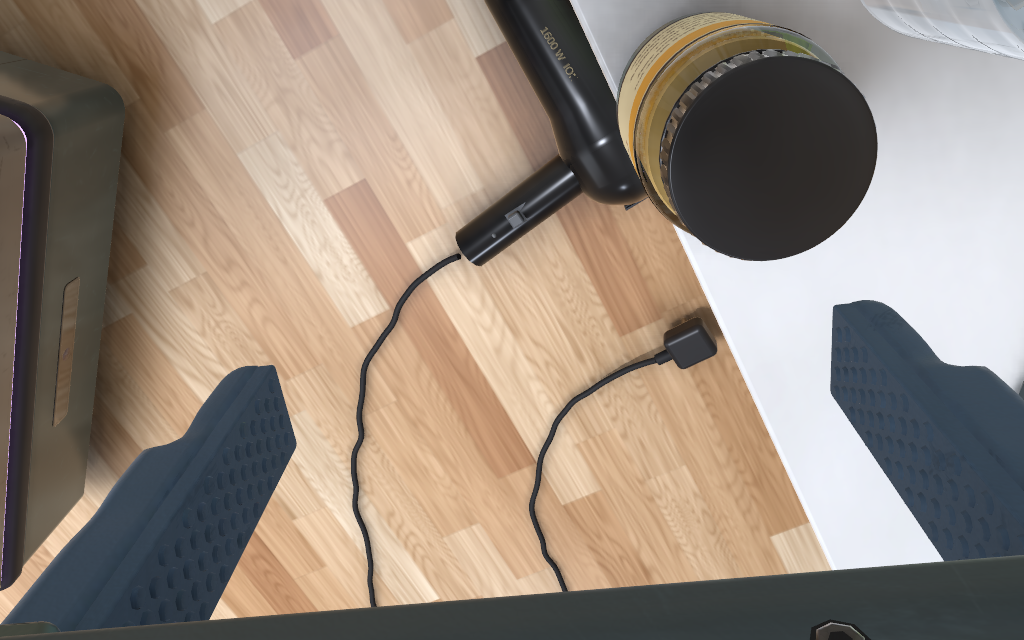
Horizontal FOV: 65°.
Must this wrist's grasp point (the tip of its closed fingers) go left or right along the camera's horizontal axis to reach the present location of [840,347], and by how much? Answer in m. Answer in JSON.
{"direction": "right", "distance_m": 0.055}

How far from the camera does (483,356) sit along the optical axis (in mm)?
775

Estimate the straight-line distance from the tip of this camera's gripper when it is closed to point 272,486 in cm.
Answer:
5.8

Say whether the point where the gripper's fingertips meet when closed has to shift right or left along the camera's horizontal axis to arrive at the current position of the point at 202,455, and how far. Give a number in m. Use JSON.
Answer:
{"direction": "left", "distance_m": 0.060}

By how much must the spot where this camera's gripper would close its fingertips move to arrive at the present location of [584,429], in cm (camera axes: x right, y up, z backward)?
(6.5, -9.8, -64.2)

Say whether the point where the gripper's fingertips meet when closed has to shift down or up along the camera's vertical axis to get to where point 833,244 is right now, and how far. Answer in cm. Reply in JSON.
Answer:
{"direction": "up", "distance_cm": 4.9}

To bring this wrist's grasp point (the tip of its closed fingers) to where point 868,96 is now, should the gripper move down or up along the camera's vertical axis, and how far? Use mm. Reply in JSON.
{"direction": "up", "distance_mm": 114}

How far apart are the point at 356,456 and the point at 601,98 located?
0.442 m

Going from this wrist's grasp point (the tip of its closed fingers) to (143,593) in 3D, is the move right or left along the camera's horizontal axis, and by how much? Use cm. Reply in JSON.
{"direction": "left", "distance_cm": 5.7}

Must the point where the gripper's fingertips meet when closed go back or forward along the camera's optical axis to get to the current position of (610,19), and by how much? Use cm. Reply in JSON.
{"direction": "forward", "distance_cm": 19.4}

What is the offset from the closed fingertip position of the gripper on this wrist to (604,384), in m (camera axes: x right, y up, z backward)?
(0.081, -0.050, -0.607)

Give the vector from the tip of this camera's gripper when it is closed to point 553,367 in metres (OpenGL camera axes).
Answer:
(0.032, -0.034, -0.614)

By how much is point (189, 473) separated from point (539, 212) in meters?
0.551

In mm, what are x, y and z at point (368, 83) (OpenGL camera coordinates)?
(-121, 199, -673)

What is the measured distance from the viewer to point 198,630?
0.077m

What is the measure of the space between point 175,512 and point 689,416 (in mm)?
716

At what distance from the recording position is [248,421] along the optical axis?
0.148 meters

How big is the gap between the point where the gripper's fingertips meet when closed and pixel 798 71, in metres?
0.142

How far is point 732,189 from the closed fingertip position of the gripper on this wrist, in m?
0.126

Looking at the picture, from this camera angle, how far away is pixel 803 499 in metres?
0.460
